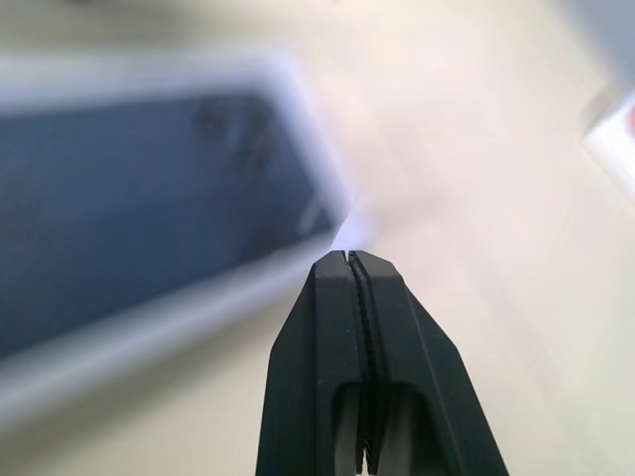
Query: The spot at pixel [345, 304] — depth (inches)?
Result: It's about 2.8 in away.
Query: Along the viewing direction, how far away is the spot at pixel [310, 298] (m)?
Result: I'd estimate 0.073 m.
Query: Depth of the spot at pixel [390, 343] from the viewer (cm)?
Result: 6.3 cm.
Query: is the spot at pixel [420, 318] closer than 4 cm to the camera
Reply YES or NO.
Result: NO
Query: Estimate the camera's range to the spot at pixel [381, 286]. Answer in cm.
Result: Somewhere near 7.4 cm.
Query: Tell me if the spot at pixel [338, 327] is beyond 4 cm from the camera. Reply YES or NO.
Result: YES
